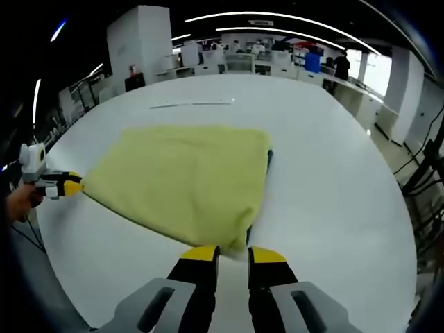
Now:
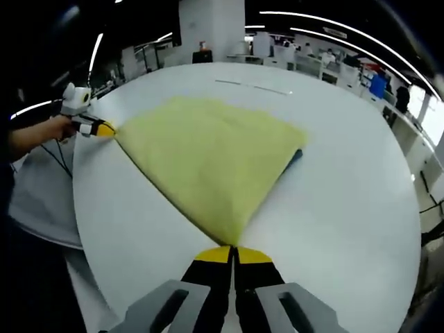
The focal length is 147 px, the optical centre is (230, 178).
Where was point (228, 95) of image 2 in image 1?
[171, 121]
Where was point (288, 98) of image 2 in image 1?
[234, 106]
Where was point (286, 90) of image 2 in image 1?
[228, 98]
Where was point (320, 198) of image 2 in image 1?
[306, 209]
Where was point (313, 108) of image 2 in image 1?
[261, 109]
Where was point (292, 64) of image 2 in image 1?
[223, 66]
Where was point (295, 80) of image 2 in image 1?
[233, 82]
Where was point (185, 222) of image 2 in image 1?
hidden
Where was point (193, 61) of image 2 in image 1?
[127, 88]
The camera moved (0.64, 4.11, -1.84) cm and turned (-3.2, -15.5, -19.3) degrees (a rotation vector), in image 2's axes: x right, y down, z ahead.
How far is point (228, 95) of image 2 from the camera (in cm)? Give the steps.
Same point in image 1: (171, 121)
Lens distortion: too large to triangulate
Estimated depth: about 36.2 cm
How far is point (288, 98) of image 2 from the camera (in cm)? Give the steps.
Same point in image 1: (234, 106)
Lens distortion: too large to triangulate
Estimated depth: about 34.8 cm
